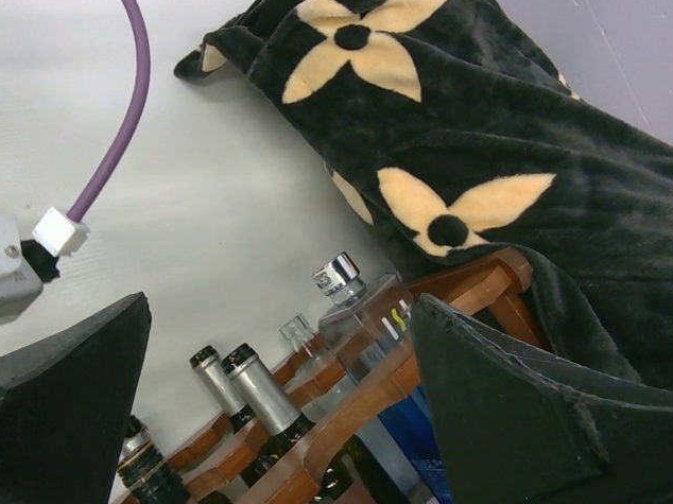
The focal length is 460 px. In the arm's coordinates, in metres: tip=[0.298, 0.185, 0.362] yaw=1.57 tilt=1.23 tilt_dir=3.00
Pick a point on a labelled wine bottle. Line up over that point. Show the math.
Labelled wine bottle: pixel (356, 469)
Spot straight below the gripper: (153, 367)
Gap right in the image ≈ 0.129 m
Gap up in the image ≈ -0.078 m
Image right, in the arm's axes = (cos(yaw), sin(yaw)) = (cos(1.57), sin(1.57)) = (0.001, 1.000)
Image up, in the arm's axes = (-sin(yaw), cos(yaw)) = (-1.000, 0.001)
Move = gap right · image right + gap up · image up = 0.129 · (0.001, 1.000) + (-0.078) · (-1.000, 0.001) = (0.078, 0.129) m
Goal = tip + move = (0.298, 0.185) + (0.078, 0.129) = (0.376, 0.314) m
Distance to move = √(0.078² + 0.129²) = 0.151 m
Already lined up (within 0.02 m)? 0.151 ≥ 0.02, so no
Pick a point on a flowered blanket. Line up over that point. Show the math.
Flowered blanket: pixel (481, 163)
Spot straight below the gripper: (153, 367)
Gap right in the image ≈ 0.214 m
Gap up in the image ≈ 0.148 m
Image right, in the arm's axes = (cos(yaw), sin(yaw)) = (cos(1.57), sin(1.57)) = (0.001, 1.000)
Image up, in the arm's axes = (-sin(yaw), cos(yaw)) = (-1.000, 0.001)
Move = gap right · image right + gap up · image up = 0.214 · (0.001, 1.000) + 0.148 · (-1.000, 0.001) = (-0.148, 0.214) m
Goal = tip + move = (0.298, 0.185) + (-0.148, 0.214) = (0.150, 0.399) m
Distance to move = √((-0.148)² + 0.214²) = 0.260 m
Already lined up (within 0.02 m)? 0.260 ≥ 0.02, so no
